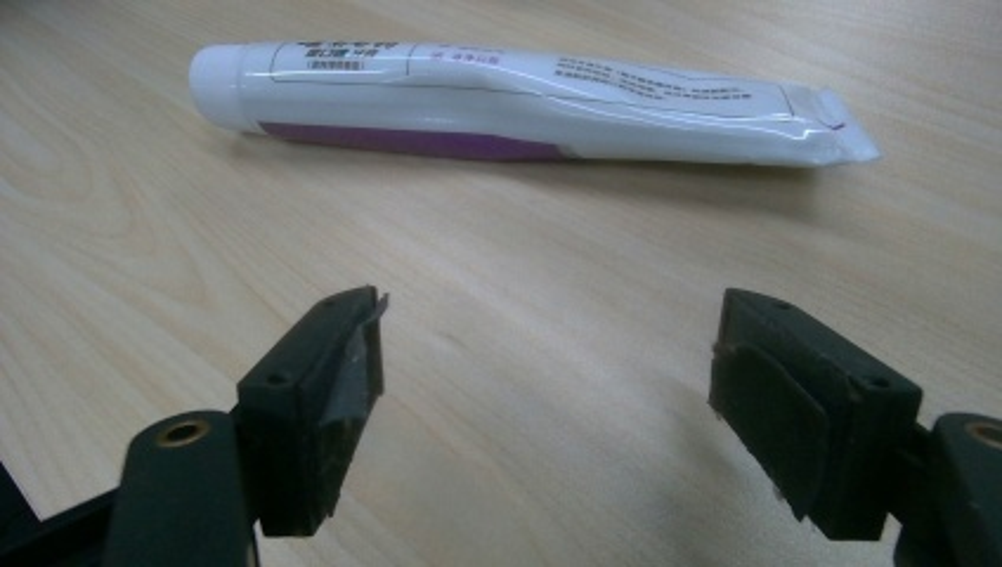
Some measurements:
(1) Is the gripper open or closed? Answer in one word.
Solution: Open
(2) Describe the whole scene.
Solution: A white tube with a purple patch and printed text lies on its side on a light wood-grain surface, with its cap pointing left. Two dark gripper fingers reach in from the bottom of the view, spread apart with nothing between them.
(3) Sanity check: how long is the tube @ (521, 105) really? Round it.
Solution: 20 centimeters.
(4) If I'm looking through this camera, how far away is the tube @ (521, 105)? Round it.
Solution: 14 centimeters.
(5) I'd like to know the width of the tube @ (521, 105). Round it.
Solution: 3 centimeters.
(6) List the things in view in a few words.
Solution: White and purple tube, wood-grain table, two dark gripper fingers.
